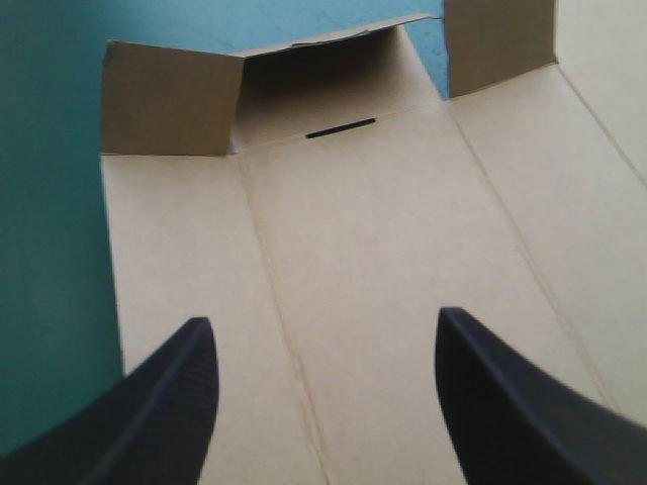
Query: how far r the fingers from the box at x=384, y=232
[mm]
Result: 248 mm
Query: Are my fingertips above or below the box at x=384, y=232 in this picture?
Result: below
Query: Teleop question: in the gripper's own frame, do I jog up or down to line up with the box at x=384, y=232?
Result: down
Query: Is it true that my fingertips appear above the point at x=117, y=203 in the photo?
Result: no
